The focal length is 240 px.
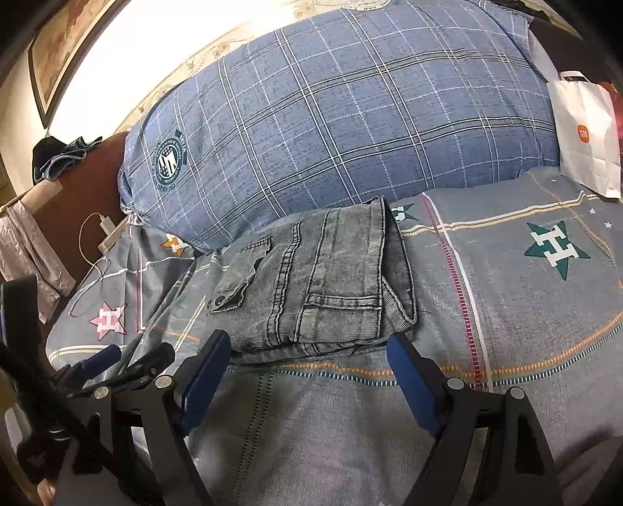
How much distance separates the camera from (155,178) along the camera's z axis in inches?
22.02

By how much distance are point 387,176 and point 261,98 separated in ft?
1.030

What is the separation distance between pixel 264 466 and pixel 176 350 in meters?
0.261

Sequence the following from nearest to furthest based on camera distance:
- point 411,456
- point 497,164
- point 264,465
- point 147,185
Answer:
1. point 411,456
2. point 264,465
3. point 497,164
4. point 147,185

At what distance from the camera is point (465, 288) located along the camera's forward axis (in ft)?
0.712

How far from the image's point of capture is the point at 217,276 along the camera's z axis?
462 mm

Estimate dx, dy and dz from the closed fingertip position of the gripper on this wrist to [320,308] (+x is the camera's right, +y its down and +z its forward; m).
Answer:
(0.010, 0.000, 0.084)

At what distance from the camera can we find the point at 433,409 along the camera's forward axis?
6.6 centimetres

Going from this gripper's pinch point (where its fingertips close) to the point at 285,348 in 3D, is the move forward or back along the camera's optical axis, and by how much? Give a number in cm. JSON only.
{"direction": "forward", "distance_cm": 9.2}

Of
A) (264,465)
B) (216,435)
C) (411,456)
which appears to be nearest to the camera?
(411,456)

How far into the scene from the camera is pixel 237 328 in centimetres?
23.1

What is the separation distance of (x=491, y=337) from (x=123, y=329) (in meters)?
0.626

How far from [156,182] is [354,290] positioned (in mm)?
651

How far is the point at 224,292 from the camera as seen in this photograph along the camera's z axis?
281 mm

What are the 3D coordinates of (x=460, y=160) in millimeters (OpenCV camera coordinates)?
(299, -211, 368)

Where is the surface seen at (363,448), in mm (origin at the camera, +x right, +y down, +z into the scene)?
(45, 149, 153)

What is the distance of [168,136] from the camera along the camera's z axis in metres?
0.500

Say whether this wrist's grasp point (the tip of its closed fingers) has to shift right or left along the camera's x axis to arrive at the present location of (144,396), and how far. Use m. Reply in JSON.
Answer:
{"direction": "left", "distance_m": 0.063}

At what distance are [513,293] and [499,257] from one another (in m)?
0.057

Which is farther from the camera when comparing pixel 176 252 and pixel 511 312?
pixel 176 252

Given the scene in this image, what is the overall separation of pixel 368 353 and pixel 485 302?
0.134 metres

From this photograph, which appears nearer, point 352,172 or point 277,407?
point 277,407

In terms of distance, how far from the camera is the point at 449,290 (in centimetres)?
22.5

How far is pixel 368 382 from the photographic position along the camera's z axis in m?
0.196

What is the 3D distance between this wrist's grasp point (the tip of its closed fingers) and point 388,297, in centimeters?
10.6

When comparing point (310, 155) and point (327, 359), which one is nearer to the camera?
point (327, 359)

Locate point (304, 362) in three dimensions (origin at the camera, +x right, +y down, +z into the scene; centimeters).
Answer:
(-0.3, 9.9, 23.7)
